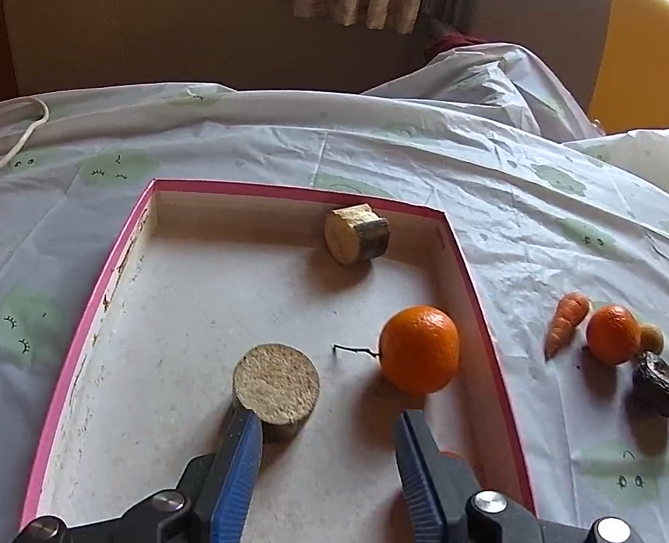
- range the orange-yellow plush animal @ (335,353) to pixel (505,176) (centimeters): No orange-yellow plush animal in view
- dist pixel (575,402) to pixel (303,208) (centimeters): 19.8
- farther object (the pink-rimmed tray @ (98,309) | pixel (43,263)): pixel (43,263)
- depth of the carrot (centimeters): 23.4
